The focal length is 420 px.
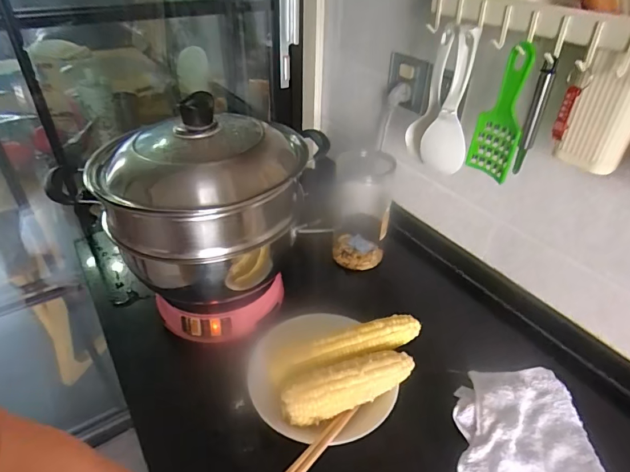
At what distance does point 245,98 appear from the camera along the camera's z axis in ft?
4.569

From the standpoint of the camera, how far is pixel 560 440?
0.515 m

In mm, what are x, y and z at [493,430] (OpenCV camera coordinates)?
(218, 238, 511)

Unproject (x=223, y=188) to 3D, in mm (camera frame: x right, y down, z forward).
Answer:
(-110, -57, 500)

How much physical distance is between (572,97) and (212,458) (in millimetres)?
602

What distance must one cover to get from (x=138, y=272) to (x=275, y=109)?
63.9 cm

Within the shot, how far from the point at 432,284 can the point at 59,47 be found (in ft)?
6.153

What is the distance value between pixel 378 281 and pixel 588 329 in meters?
0.365

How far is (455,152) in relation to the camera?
0.579 metres

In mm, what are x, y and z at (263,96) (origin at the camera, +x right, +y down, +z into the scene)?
(-170, -460, 1373)

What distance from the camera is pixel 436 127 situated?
584 mm

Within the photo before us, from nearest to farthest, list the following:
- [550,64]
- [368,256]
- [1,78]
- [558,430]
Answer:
1. [550,64]
2. [558,430]
3. [368,256]
4. [1,78]

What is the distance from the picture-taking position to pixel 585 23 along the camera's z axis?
1.386ft

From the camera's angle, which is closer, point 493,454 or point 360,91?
point 493,454

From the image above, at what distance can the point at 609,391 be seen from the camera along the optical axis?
0.600m

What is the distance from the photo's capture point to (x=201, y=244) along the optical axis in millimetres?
476

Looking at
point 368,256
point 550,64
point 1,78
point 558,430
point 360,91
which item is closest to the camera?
point 550,64

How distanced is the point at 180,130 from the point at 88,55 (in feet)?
5.802

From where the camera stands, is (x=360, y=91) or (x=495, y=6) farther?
(x=360, y=91)

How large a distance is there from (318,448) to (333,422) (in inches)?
1.62

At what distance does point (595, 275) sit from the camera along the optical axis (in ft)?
1.892

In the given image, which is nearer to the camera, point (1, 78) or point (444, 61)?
point (444, 61)

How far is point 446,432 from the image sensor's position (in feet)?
1.765
